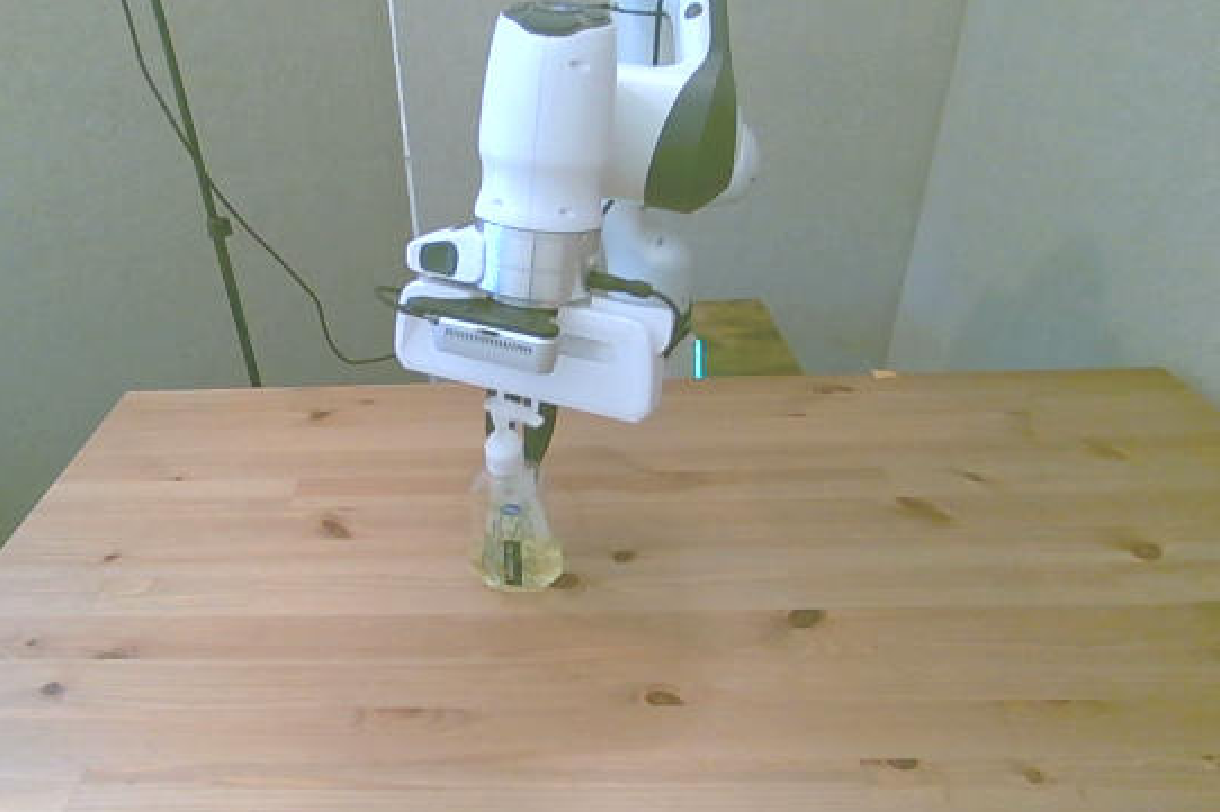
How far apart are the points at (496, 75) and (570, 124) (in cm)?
5.4
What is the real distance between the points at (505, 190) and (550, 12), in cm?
10.5
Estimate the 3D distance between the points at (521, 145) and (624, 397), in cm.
17.6
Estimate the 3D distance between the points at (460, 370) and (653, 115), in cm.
21.9
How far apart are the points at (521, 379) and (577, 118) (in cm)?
18.0
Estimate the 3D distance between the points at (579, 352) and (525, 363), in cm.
4.1
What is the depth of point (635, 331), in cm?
57.8
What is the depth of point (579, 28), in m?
0.518
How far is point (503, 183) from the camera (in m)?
0.554
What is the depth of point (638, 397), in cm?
59.3
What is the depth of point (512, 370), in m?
0.625
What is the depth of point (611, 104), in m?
0.547
